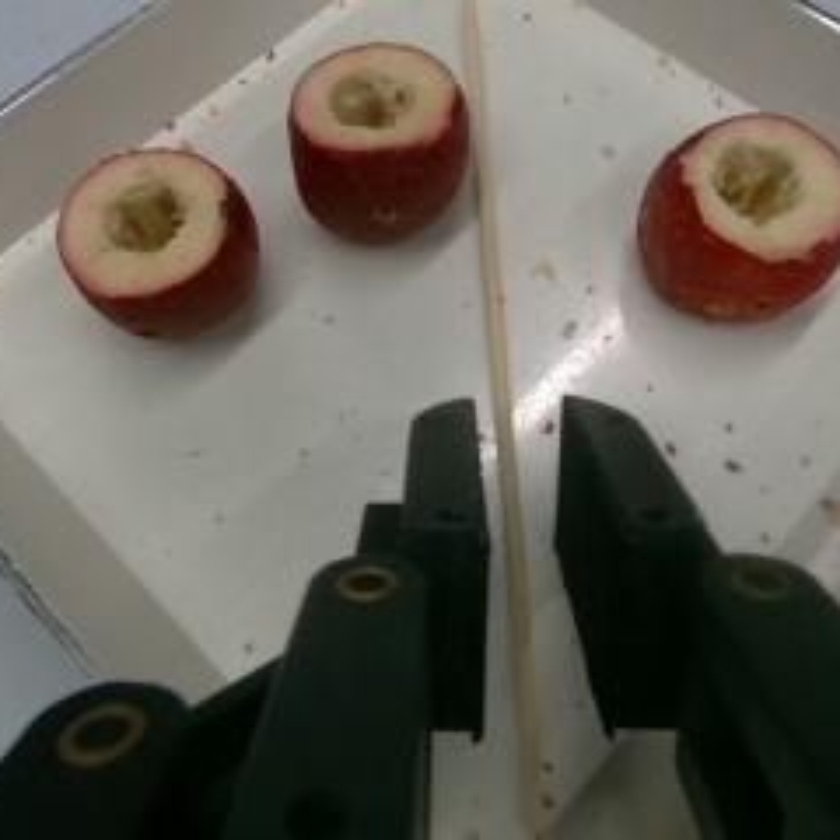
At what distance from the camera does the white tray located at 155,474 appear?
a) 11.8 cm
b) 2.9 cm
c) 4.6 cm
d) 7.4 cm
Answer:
a
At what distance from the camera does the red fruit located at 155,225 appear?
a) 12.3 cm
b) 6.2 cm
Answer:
a
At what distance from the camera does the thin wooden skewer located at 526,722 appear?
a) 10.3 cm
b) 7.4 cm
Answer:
a
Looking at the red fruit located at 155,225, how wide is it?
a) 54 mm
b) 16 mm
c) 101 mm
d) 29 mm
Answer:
d
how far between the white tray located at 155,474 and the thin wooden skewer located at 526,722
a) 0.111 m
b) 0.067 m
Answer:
b
